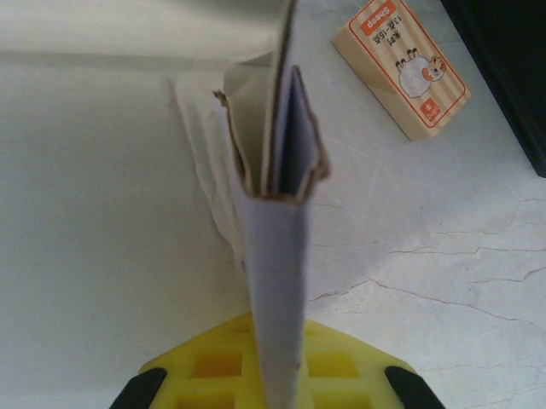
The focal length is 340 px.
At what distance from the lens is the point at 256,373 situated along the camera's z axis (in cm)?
6.2

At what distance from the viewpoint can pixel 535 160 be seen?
169mm

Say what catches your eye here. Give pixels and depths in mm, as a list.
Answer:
- small card pack (401, 68): 137 mm

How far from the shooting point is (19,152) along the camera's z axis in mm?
119

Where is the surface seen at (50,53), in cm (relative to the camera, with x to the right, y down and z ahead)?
(-7.9, -5.5, 12.0)

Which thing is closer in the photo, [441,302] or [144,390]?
[144,390]

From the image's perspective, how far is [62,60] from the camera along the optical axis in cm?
12.1

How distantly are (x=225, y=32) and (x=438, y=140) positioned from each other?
10.9 cm

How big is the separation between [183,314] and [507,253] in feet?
0.534

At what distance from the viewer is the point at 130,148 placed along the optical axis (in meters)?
0.127

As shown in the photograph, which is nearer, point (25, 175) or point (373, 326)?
point (25, 175)

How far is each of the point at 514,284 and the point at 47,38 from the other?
0.237 m

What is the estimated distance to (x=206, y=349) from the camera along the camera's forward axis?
0.234 ft

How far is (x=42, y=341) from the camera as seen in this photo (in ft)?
0.404

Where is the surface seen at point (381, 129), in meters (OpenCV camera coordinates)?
(0.051, -0.035, 0.152)

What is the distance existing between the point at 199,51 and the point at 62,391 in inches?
5.54

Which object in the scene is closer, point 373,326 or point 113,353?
point 113,353

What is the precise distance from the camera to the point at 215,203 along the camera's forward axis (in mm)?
135
